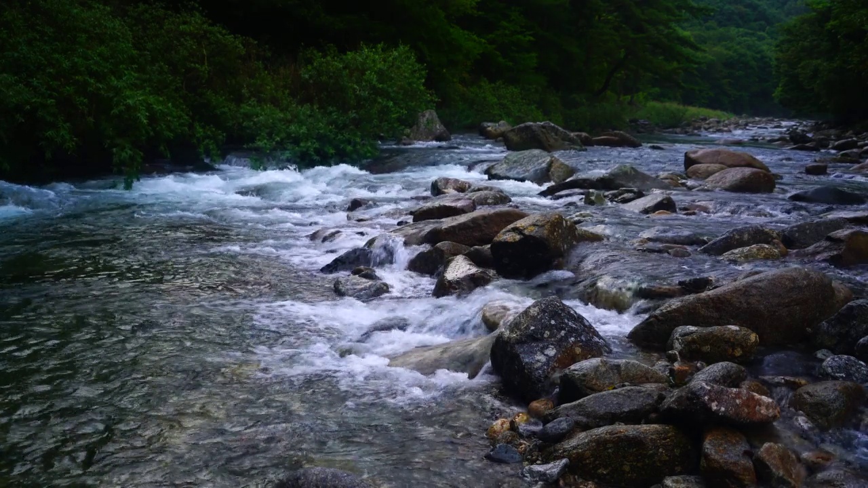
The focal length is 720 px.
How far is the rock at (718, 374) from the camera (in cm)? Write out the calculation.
Opposite edges: (695, 373), (746, 379)
Actual size ≈ 30.2 cm
Size in pixels = √((746 − 695)² + (379 − 373)²) = 51 px
Distance from the camera = focal length × actual size ÷ size in pixels = 720 × 30.2 ÷ 51 = 426.4 cm
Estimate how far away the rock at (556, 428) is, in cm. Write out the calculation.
Opposite edges: (540, 440), (572, 418)
Actual size ≈ 21.4 cm
Size in pixels = √((572 − 540)² + (440 − 418)²) = 39 px
Distance from the camera = focal length × actual size ÷ size in pixels = 720 × 21.4 ÷ 39 = 395.1 cm
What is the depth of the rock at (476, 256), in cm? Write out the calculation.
Opposite edges: (463, 254), (492, 254)
Actual size ≈ 31.0 cm
Size in pixels = 492 − 463 = 29 px
Distance from the camera = focal length × actual size ÷ size in pixels = 720 × 31.0 ÷ 29 = 769.7 cm
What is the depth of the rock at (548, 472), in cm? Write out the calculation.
Opposite edges: (521, 473), (568, 464)
Actual size ≈ 24.8 cm
Size in pixels = √((568 − 521)² + (473 − 464)²) = 48 px
Distance from the camera = focal length × actual size ÷ size in pixels = 720 × 24.8 ÷ 48 = 372.0 cm
